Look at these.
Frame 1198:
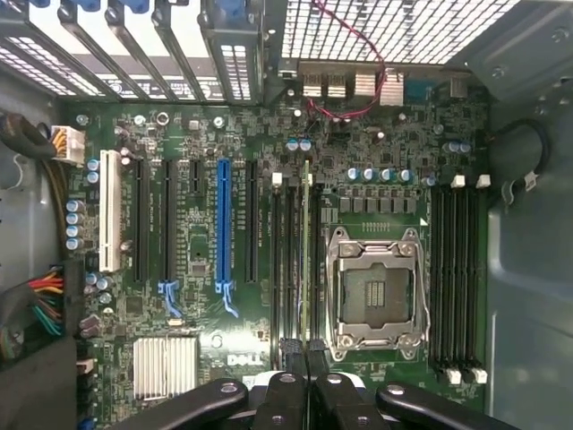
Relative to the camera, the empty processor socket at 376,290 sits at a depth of 273 mm.
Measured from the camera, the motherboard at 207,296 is 268 mm away.
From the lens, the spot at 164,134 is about 265 mm away.
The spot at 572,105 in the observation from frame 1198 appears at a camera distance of 204 mm.
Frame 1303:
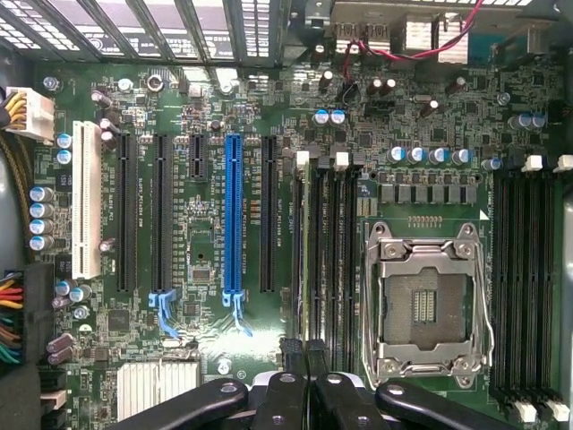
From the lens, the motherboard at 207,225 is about 210 mm away.
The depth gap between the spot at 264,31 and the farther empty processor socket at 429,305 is 46 mm.
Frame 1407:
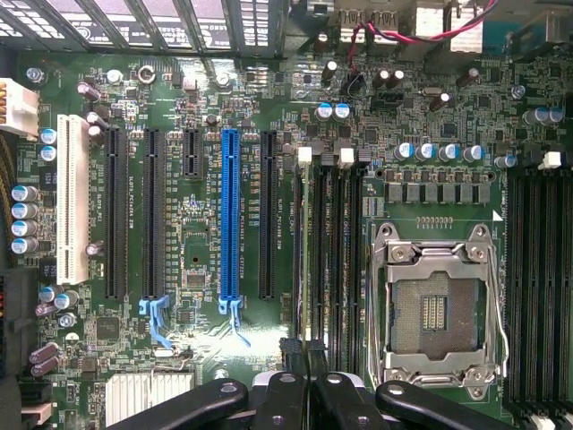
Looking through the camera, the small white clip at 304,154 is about 181 mm away.
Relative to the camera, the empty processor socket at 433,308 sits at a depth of 202 mm.
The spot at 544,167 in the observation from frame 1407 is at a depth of 193 mm.
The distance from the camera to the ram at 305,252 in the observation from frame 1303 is 205 mm.
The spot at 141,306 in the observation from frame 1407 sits 183 mm from the camera.
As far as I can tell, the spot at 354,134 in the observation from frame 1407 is 201 mm from the camera.
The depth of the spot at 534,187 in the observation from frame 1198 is 237 mm.
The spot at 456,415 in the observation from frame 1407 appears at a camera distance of 83 mm.
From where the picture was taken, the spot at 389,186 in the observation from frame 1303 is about 211 mm away.
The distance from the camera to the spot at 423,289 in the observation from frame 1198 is 272 mm.
